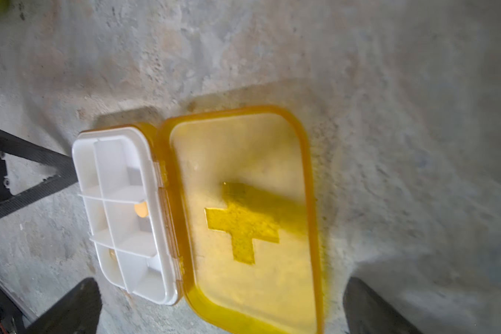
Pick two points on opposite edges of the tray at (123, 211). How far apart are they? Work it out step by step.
Actual span ≈ 10.9 cm
Edge pixels: (187, 115), (207, 321)
Apparent span = √((207 - 187)² + (321 - 115)²) = 207 px
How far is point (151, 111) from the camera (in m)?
0.134
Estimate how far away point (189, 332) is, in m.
0.160
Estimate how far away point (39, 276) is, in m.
0.286
